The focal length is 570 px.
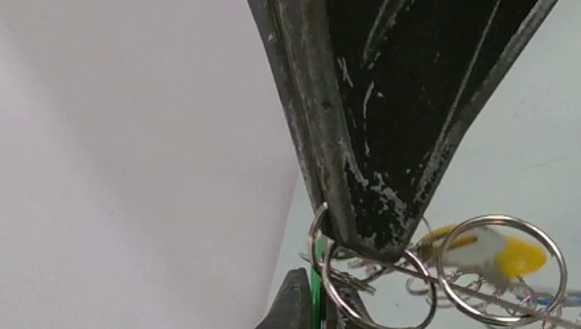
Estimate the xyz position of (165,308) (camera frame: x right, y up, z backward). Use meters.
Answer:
(-0.151, -0.175, -0.690)

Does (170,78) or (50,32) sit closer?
(50,32)

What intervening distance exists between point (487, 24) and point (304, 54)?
0.04 meters

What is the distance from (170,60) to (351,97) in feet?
2.15

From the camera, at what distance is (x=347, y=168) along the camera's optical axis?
0.10 m

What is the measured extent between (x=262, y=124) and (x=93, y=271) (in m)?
0.29

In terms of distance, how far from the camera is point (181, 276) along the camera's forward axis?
704 mm

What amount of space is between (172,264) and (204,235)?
0.177 feet

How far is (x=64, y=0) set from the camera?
66.3cm

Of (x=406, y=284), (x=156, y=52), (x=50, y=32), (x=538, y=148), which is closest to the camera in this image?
(x=538, y=148)

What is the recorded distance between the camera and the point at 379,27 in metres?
0.10

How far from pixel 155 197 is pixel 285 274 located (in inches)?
7.59

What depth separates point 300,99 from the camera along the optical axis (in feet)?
0.33

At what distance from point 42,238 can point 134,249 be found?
99 mm

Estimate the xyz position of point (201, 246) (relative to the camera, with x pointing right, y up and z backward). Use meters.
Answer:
(-0.111, -0.104, -0.721)

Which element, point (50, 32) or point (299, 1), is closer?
point (299, 1)

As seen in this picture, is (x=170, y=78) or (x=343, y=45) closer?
(x=343, y=45)

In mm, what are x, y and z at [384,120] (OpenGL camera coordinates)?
(17, 8, -100)

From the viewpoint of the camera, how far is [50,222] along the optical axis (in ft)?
2.08

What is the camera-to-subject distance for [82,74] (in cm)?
66.6

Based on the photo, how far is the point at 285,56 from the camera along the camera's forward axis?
100mm

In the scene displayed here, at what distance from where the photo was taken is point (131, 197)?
68.1 centimetres

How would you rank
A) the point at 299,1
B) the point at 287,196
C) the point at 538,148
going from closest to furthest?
the point at 299,1
the point at 538,148
the point at 287,196
